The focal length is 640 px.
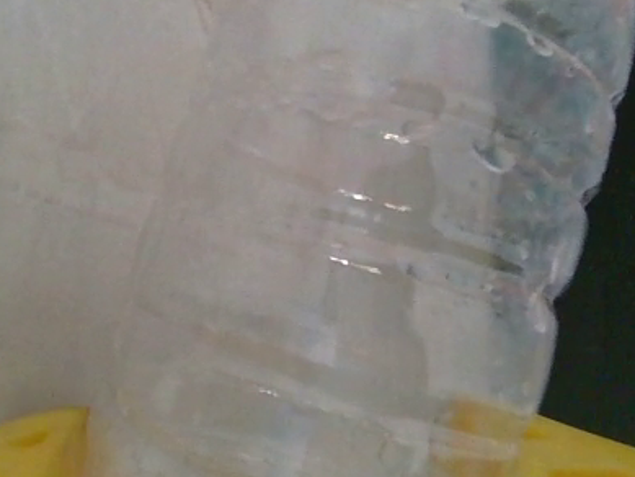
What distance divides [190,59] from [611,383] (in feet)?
0.323

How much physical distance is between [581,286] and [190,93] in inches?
3.34

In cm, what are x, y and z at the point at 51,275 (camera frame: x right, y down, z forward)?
(-3.9, 0.5, 9.1)

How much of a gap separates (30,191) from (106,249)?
0.56 inches

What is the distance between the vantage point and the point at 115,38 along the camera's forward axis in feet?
0.304

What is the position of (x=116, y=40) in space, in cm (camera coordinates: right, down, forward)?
(-3.0, -3.0, 9.3)

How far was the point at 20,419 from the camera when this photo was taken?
0.082 meters

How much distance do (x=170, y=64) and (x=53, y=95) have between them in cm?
1.9

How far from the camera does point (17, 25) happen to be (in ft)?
0.278

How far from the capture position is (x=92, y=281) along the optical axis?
95 mm

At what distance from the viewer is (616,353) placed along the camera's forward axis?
0.127m

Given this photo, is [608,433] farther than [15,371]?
Yes

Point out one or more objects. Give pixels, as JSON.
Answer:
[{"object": "held bottle", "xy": [400, 195]}, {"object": "clear ribbed bottle", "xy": [384, 244]}]

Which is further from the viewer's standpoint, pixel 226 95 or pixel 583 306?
pixel 583 306

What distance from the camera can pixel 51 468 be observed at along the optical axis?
7.0 cm

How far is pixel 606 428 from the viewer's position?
0.130m

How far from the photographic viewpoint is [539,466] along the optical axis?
0.245 feet

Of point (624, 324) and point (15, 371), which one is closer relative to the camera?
point (15, 371)
